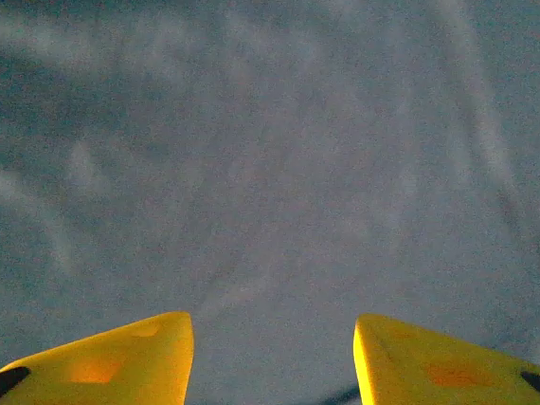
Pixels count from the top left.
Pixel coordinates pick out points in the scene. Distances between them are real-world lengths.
> The point at (x=171, y=226) from the point at (x=282, y=267), distance?
about 7.4 centimeters
> Say whether the point at (x=528, y=248) sits closer to the lens than the point at (x=319, y=21) does. (Y/N)
N
> How far is the point at (x=309, y=82) from me, looking through this camera?
about 19.0 centimeters
